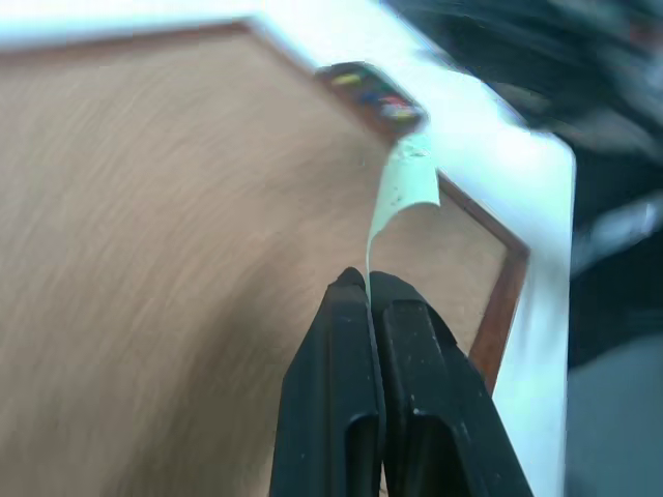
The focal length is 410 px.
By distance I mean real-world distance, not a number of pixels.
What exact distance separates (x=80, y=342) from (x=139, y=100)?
149 mm

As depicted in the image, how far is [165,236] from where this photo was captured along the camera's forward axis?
0.180 metres

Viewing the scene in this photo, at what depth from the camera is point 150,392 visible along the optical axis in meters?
0.137

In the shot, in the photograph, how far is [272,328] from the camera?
17.3 cm

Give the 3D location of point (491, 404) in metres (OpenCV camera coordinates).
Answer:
(0.024, 0.023, 0.062)

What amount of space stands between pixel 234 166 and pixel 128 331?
11.3 cm

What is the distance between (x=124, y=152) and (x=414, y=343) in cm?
18.8

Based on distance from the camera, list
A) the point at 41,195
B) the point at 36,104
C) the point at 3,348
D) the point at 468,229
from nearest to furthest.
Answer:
the point at 3,348
the point at 41,195
the point at 36,104
the point at 468,229

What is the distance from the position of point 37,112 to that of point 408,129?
0.884 ft

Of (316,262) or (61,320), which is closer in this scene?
(61,320)

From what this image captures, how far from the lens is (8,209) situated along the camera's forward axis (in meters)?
0.157

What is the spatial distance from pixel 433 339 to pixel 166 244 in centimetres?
14.2

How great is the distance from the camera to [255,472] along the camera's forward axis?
13.5cm

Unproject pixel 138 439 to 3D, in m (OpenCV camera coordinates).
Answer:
(-0.061, 0.059, 0.127)

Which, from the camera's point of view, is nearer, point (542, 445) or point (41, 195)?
point (41, 195)

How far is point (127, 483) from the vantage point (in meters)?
0.119

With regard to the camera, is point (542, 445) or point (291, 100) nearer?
point (542, 445)

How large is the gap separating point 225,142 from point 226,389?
0.146 metres

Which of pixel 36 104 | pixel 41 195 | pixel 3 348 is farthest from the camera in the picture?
pixel 36 104

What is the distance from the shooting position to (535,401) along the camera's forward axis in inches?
8.69

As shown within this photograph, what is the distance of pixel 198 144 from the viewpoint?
0.741ft

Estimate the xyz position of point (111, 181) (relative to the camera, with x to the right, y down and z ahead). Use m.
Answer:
(-0.101, -0.032, 0.186)

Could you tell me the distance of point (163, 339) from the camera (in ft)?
0.495
